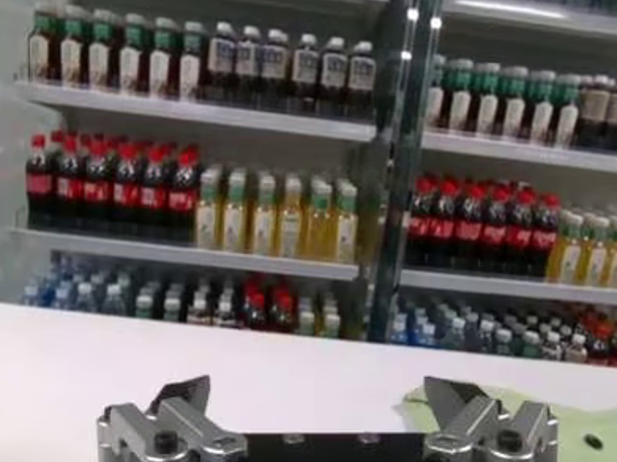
Query: Give me the range from the camera to the spot at pixel [59, 259].
Result: approximately 154 cm
Query: Now find how far the spot at pixel [613, 355] is from the spot at pixel [445, 128].
Result: approximately 79 cm
Query: I want to know how far the spot at pixel [366, 374] is from the camera.
Result: approximately 56 cm
Query: Could you estimate how far the spot at pixel [3, 111] is from the camera?
Result: approximately 135 cm
Query: Between the spot at pixel [59, 259] and the spot at pixel [548, 196], what's the distance?
Result: approximately 143 cm
Query: Estimate the camera's range to the spot at pixel [445, 128].
Result: approximately 140 cm
Query: Depth of the spot at pixel [613, 355] from the viewer?
Result: approximately 146 cm
